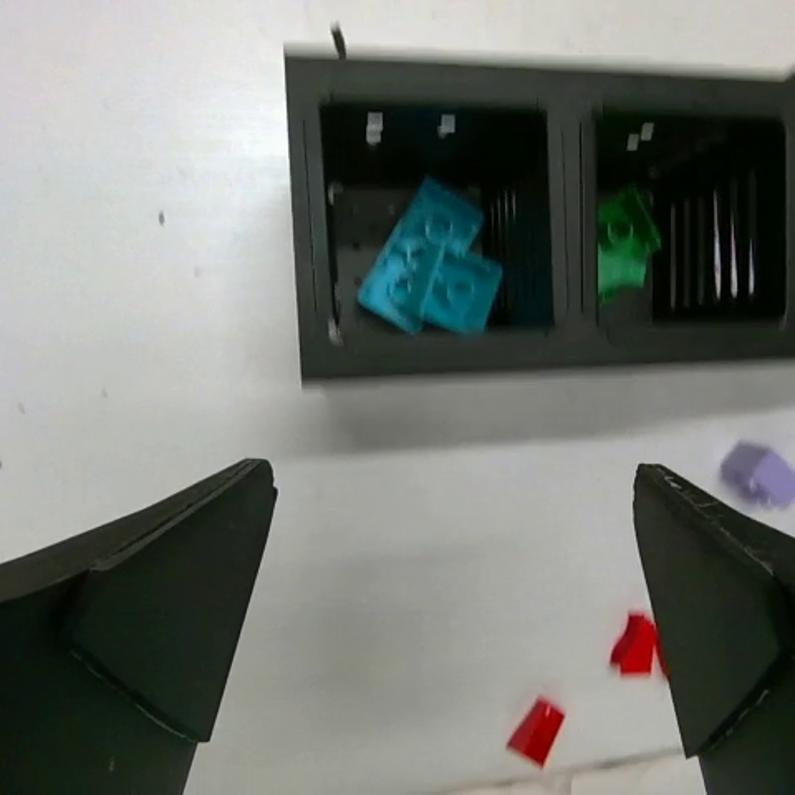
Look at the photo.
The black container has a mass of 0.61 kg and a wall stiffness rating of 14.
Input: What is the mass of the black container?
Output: 0.61 kg
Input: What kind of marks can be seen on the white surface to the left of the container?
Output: There are a few small dark specks scattered on it.
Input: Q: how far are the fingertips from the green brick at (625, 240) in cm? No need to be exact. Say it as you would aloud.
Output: twenty-one centimetres
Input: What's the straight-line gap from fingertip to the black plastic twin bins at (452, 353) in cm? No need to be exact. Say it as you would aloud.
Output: eight centimetres
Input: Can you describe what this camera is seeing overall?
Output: A black container with two open compartments sits on a white surface, with blue pieces in one compartment and green in the other. Red pieces and a purple one lie loose on the surface. Two dark gripper fingers reach in from the lower left and lower right.
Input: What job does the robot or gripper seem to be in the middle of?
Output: It seems to be sorting small plastic pieces into compartments by colour.
